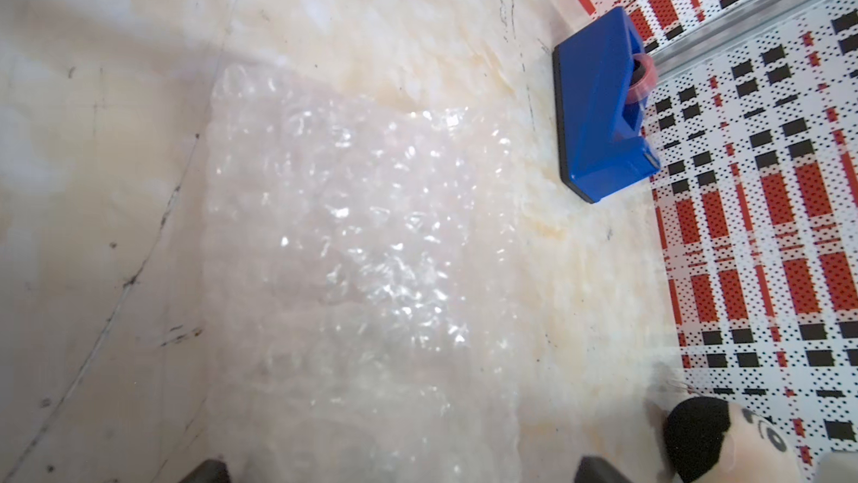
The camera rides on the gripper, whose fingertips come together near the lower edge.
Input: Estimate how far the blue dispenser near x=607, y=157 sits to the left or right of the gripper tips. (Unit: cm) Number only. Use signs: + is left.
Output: -17.7
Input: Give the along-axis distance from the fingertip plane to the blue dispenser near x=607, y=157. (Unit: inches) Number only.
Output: 10.1
